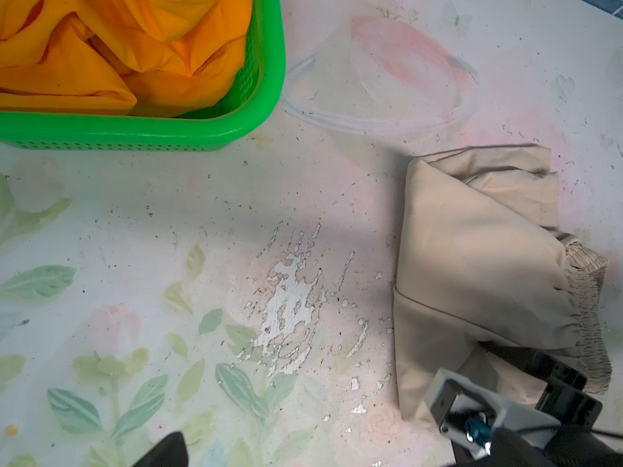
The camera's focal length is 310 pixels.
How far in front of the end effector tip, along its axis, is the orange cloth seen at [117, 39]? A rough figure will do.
8 in
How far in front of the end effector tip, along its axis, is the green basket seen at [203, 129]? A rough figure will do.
6 in
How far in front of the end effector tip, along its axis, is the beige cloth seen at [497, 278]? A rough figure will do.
10 in
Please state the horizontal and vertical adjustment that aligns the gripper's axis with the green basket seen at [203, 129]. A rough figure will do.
left 3 in, up 3 in
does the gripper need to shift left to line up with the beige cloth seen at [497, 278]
no
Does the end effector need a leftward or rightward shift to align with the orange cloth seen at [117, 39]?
left
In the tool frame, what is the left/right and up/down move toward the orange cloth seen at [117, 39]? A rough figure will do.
left 6 in, up 5 in
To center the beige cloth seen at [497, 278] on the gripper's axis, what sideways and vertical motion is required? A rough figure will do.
right 8 in, down 4 in
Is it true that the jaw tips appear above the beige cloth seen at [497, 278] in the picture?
no
